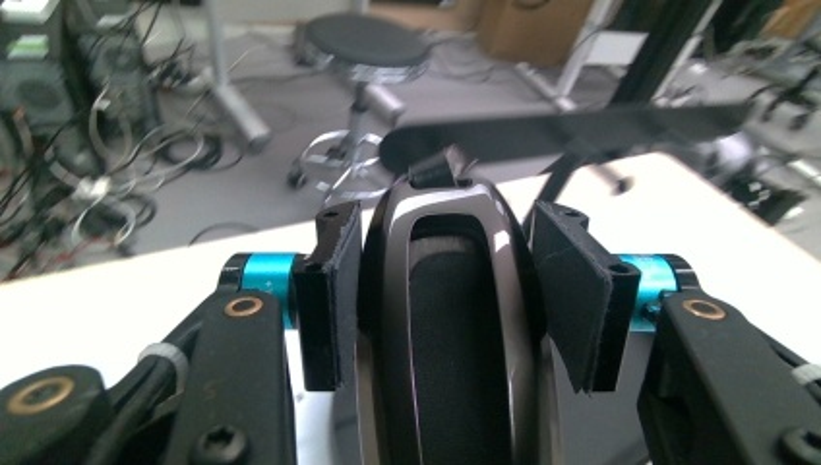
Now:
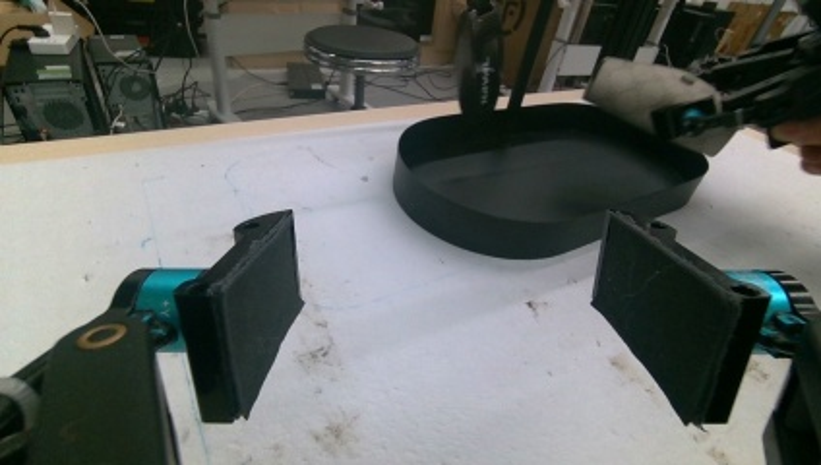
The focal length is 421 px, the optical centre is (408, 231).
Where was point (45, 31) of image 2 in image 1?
out of view
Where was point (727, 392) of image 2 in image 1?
on the gripper
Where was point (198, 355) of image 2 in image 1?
on the gripper
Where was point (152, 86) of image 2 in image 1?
[140, 60]
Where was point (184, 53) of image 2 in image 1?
[186, 3]
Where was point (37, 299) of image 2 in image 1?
out of view
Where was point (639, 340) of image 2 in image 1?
on the gripper
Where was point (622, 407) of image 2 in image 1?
out of view
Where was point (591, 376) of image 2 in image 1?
out of view
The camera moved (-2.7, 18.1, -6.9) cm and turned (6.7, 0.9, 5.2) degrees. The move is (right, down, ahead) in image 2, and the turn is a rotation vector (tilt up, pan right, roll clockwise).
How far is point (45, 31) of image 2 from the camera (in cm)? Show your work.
Same point in image 1: out of view, so can't triangulate
Estimated depth: about 123.6 cm
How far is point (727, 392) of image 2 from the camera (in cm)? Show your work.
Same point in image 1: it moves with the camera, so can't triangulate
Estimated depth: about 6.9 cm
